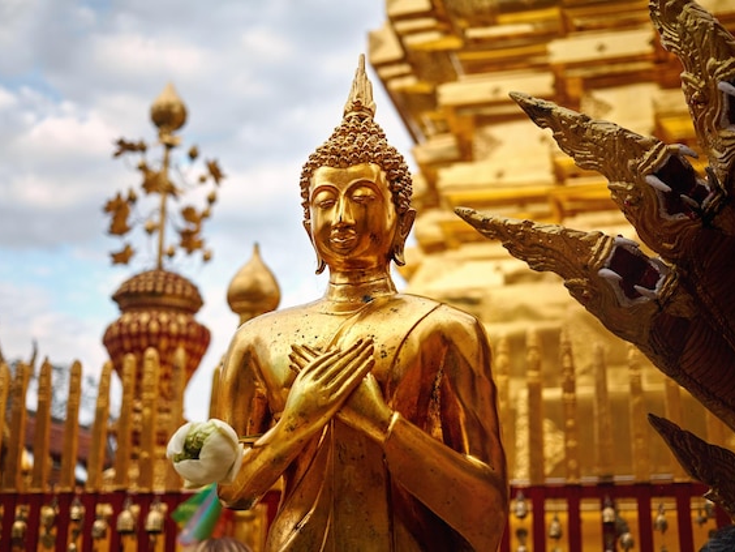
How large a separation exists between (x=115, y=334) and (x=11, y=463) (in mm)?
1998

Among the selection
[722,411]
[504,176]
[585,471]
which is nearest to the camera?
[722,411]

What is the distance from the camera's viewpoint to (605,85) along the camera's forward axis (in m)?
5.85

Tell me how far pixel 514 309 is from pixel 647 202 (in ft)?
10.0

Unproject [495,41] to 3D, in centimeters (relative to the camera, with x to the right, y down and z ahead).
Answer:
(72, -132, 629)

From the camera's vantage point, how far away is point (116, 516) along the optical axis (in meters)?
4.00

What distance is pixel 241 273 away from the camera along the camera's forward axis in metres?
4.31

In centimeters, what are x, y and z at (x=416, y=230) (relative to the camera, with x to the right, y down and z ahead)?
(28, -26, 639)

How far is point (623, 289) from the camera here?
7.81 feet

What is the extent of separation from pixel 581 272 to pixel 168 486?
2.20 metres

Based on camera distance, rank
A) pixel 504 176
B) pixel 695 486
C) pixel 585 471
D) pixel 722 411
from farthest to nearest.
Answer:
1. pixel 504 176
2. pixel 585 471
3. pixel 695 486
4. pixel 722 411

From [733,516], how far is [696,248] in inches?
26.4

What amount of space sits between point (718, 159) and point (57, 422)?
6667mm

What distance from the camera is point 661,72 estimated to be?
5.73m

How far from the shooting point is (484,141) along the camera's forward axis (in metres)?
6.10

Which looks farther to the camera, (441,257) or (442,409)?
(441,257)

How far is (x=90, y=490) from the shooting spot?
4078mm

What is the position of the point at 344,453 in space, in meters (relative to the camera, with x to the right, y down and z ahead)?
(-0.05, 0.42, 2.66)

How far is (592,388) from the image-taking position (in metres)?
4.90

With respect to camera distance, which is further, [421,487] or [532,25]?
[532,25]

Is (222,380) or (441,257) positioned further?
(441,257)

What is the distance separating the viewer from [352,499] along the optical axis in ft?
8.60

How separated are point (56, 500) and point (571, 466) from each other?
6.09 feet
